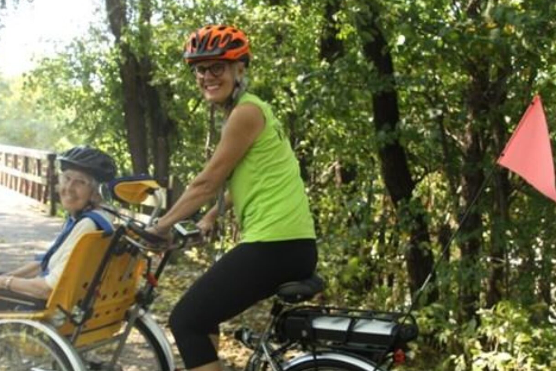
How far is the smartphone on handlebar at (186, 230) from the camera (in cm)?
399.0
